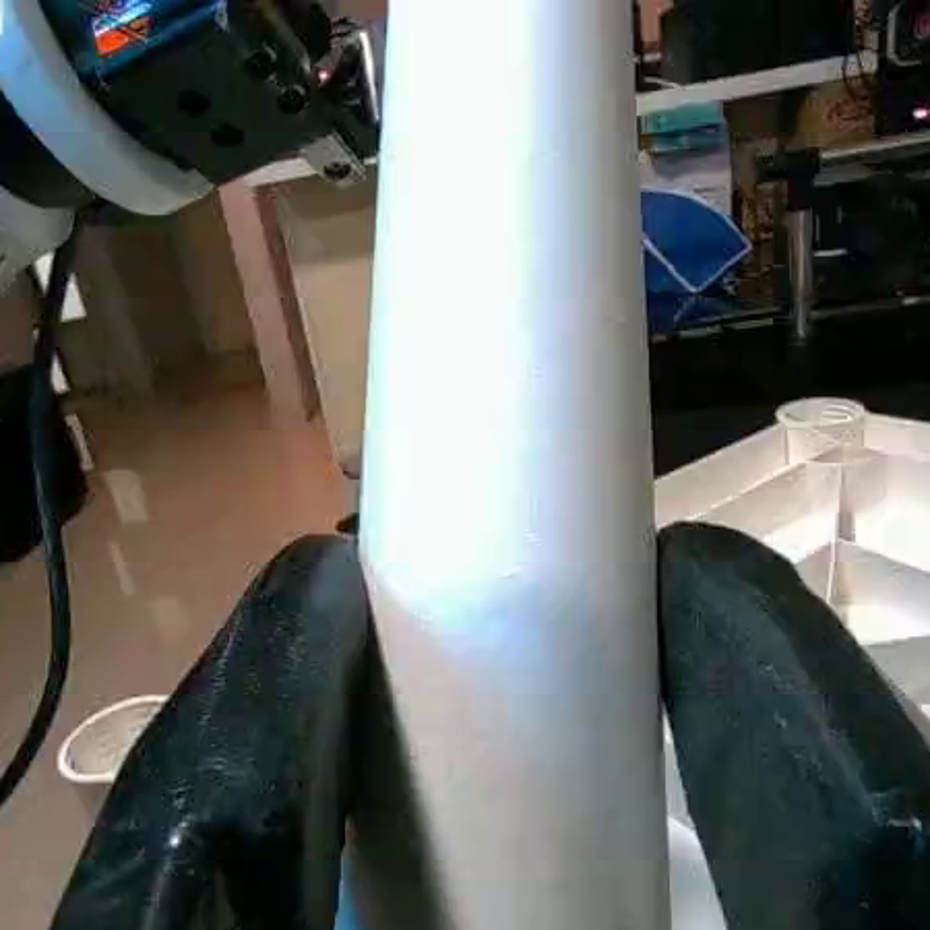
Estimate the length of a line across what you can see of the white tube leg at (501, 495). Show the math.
Physical span: about 3.6 cm
Endpoints: (365, 500), (650, 491)
Apparent span = sqrt((650 - 365)^2 + (500 - 491)^2) = 285 px
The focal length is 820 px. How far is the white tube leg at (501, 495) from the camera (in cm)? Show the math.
Distance from the camera = focal length * physical span / apparent span = 820 * 3.6 / 285 = 10.4 cm
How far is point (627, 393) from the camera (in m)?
0.106
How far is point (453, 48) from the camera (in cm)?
11.1
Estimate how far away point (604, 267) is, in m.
0.107
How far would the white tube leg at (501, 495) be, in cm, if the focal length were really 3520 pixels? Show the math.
Distance from the camera = focal length * physical span / apparent span = 3520 * 3.6 / 285 = 44.5 cm
